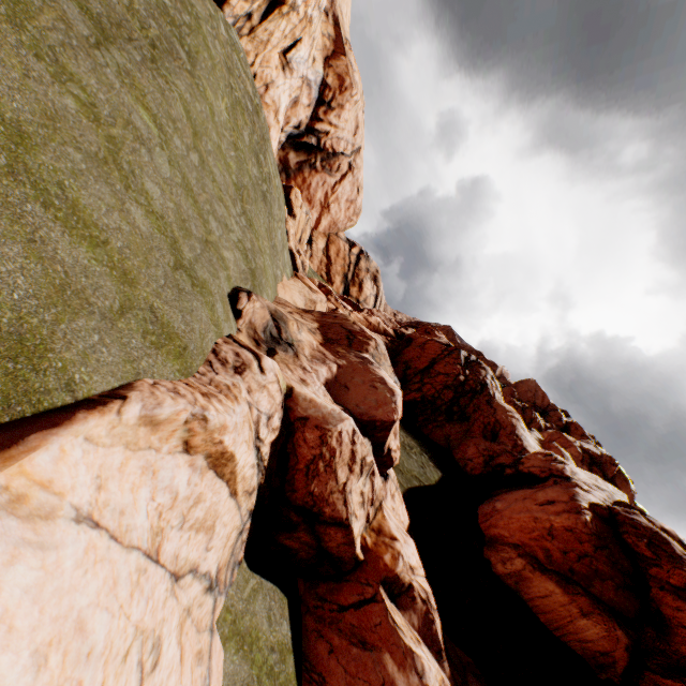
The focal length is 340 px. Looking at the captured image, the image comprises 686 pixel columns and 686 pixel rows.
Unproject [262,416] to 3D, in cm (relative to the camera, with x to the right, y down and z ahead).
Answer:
(-261, 237, 1106)

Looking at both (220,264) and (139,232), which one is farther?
(220,264)

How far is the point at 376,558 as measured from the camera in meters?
13.4

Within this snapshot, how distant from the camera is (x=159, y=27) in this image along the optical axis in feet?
46.8

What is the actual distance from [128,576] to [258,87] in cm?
3892

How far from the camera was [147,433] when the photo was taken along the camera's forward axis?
6641 millimetres

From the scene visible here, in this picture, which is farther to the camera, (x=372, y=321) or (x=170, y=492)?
(x=372, y=321)

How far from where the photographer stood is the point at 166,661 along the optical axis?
244 inches

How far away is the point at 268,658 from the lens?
966 cm

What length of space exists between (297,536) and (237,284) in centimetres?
1052

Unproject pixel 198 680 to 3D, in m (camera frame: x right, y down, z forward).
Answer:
(-3.08, 7.19, 7.32)

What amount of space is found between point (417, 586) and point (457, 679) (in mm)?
4199

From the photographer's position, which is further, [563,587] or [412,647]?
[563,587]

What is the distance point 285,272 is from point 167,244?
18.5 m

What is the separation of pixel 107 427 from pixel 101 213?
5.31 meters

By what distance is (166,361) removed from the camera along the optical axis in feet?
27.7

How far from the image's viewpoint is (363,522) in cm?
1412

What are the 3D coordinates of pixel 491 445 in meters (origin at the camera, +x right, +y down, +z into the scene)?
(14.46, 9.97, 33.41)

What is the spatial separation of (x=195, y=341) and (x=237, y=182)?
12.3 meters

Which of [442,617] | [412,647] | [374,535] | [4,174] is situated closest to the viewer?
[4,174]

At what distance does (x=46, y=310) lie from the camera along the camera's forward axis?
6.00 m

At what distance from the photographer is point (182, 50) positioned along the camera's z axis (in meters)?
15.6

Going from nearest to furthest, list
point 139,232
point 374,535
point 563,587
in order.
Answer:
point 139,232 < point 374,535 < point 563,587
